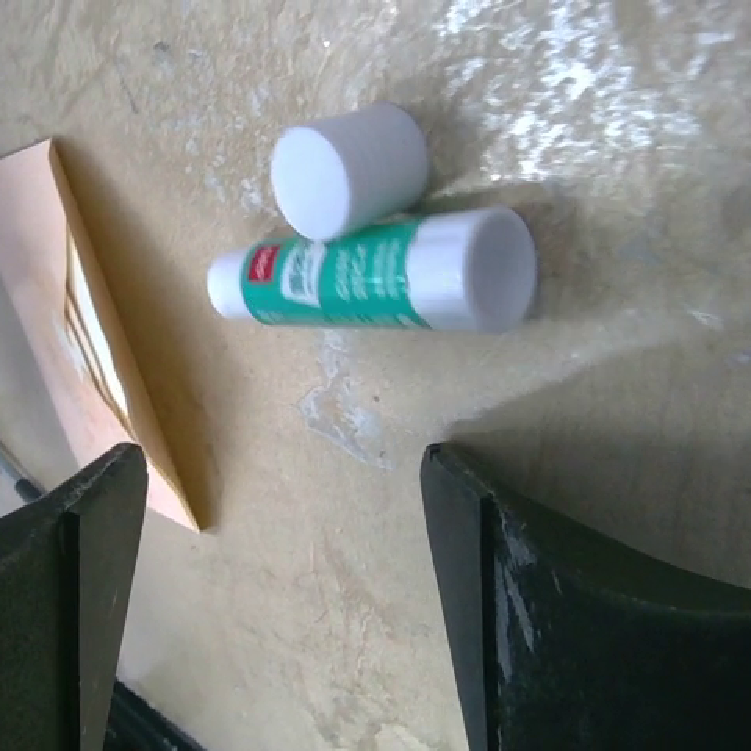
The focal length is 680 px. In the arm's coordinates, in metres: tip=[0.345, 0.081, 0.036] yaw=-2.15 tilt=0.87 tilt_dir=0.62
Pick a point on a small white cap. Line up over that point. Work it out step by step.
Small white cap: pixel (471, 266)
Spot straight below the gripper: (380, 448)
Gap right in the picture ~ 0.032 m
Gap up in the picture ~ 0.062 m
Picture right, in the arm's axes = (cos(yaw), sin(yaw)) = (cos(-2.15), sin(-2.15)) = (-0.547, -0.837)
Picture up, in the arm's axes = (-sin(yaw), cos(yaw)) = (0.837, -0.547)
Move = gap right * picture right + gap up * picture up = 0.032 * (-0.547, -0.837) + 0.062 * (0.837, -0.547) = (0.034, -0.061) m
Target = tip + move = (0.345, 0.081) + (0.034, -0.061) = (0.379, 0.020) m
Length of the move = sqrt(0.034**2 + (-0.061)**2) = 0.070 m
Already lined up (within 0.02 m)? 0.070 >= 0.02, so no
